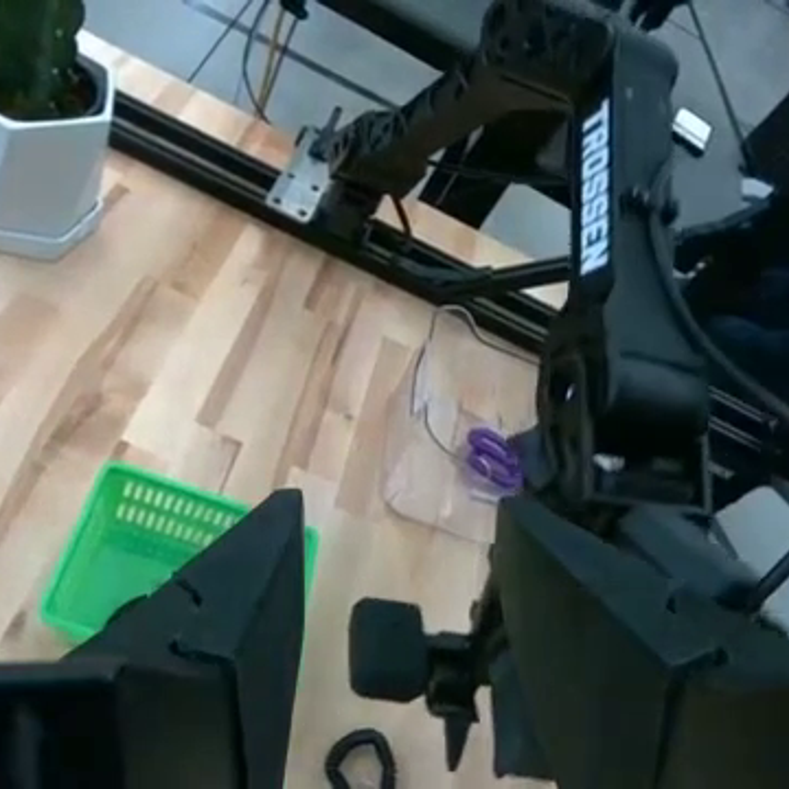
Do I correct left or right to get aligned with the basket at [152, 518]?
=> Left, I think.
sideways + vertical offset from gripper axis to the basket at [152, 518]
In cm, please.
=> It's 15.1 centimeters left and 19.8 centimeters down in the gripper's frame.
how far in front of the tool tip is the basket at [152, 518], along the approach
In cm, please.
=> About 35.4 centimeters along the axis.
